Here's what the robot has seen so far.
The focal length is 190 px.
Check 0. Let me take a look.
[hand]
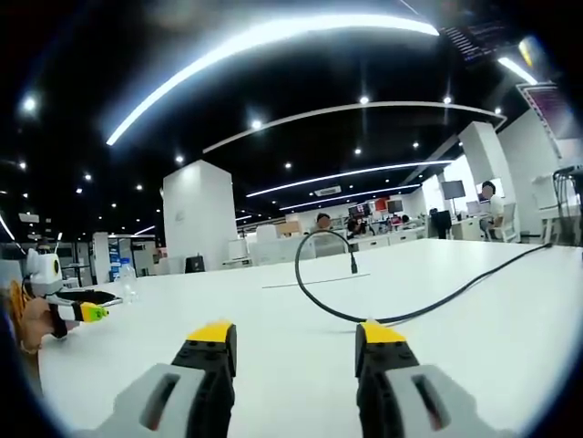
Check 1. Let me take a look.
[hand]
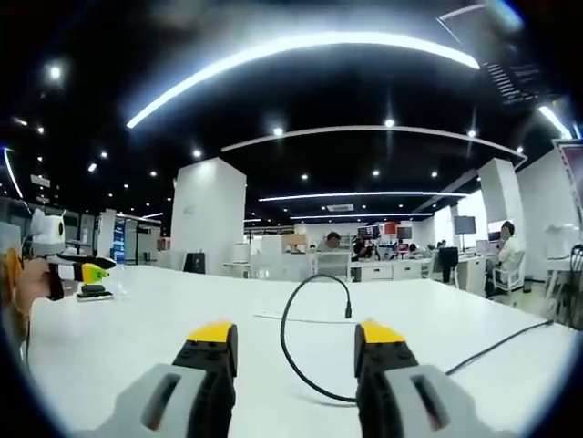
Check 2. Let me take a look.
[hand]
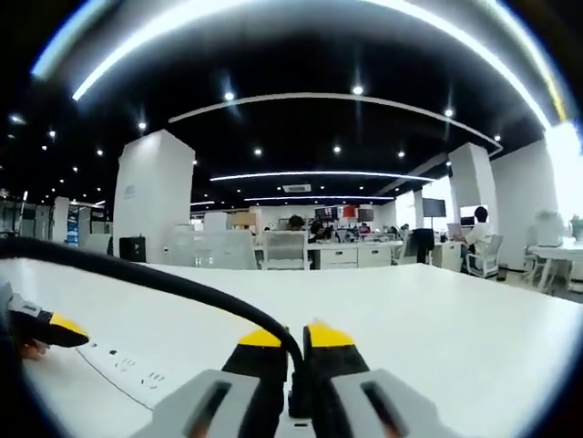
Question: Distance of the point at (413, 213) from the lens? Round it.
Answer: 4.9 m.

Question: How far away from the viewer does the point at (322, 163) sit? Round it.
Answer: 4.6 m.

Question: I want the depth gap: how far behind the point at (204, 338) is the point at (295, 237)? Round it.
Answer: 1.7 m.

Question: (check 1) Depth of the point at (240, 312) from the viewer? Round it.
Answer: 0.5 m.

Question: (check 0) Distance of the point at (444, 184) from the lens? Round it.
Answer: 2.8 m.

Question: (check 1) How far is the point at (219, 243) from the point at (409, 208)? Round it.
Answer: 5.3 m.

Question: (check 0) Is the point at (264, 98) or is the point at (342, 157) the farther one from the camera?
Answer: The point at (342, 157).

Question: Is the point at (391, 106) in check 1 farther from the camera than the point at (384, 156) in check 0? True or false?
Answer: False.

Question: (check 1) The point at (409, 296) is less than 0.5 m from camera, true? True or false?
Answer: False.

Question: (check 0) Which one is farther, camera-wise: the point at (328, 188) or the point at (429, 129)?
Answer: The point at (328, 188).

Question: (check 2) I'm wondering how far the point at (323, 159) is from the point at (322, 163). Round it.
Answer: 0.2 m.

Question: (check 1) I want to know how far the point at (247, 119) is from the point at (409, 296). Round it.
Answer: 2.9 m.

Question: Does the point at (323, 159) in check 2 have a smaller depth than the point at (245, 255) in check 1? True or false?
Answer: False.

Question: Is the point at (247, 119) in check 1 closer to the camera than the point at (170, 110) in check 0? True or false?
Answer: False.

